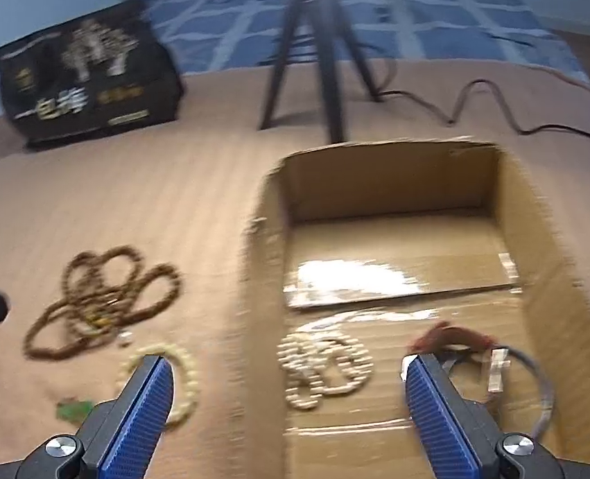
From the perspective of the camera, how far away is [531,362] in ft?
0.722

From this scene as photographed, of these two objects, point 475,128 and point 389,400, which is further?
point 475,128

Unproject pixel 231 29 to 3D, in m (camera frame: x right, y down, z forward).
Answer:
(-0.113, -0.378, 0.696)

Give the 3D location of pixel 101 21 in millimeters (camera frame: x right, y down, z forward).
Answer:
(-213, -244, 395)

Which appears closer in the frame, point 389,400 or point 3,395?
point 389,400

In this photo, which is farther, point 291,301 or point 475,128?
point 475,128

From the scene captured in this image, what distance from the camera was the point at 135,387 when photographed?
9.5 centimetres

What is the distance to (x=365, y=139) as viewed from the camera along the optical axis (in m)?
0.400

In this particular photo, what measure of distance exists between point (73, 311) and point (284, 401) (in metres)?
0.189

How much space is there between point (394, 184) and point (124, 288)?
0.218m

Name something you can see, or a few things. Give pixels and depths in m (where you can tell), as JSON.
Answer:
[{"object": "red-strapped watch", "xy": [459, 337], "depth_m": 0.230}, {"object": "cardboard box", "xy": [562, 247], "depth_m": 0.206}, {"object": "grey bangle", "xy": [541, 386]}, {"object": "bed", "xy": [174, 206], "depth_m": 0.371}]

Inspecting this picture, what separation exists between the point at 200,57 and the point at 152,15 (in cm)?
40.4

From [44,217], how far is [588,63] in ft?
5.149

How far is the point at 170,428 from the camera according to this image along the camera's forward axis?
235 millimetres

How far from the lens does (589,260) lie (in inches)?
10.59

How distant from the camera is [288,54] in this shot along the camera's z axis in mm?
370

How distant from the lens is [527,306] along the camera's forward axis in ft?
0.794

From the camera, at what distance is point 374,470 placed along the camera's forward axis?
19.7 cm
